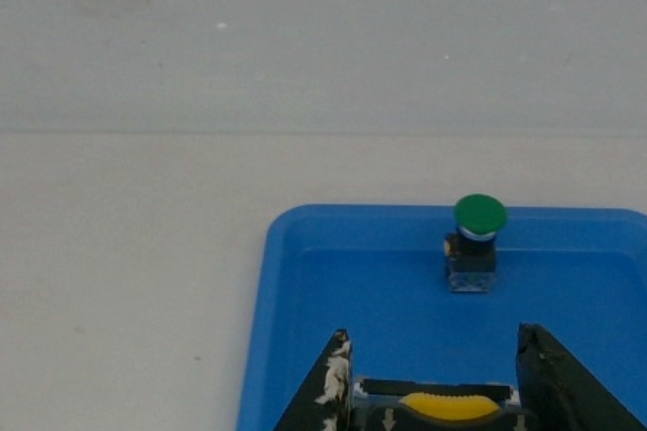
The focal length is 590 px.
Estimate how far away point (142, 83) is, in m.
0.594
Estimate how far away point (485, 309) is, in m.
0.449
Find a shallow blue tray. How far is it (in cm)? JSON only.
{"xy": [601, 275], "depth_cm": 48.3}
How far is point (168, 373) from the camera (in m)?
0.401
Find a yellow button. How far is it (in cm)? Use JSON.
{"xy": [452, 408], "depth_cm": 8.3}
